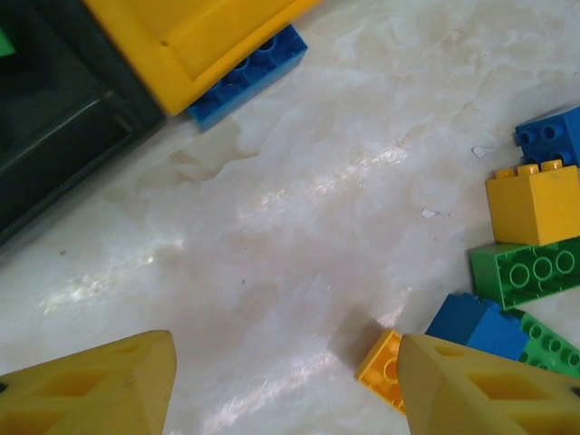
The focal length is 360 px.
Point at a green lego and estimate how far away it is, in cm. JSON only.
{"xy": [514, 275], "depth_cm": 20.3}
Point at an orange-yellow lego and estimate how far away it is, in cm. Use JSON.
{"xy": [535, 203], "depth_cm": 18.7}
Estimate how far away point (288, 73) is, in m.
0.192
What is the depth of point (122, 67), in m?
0.126
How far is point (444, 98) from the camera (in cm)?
21.1
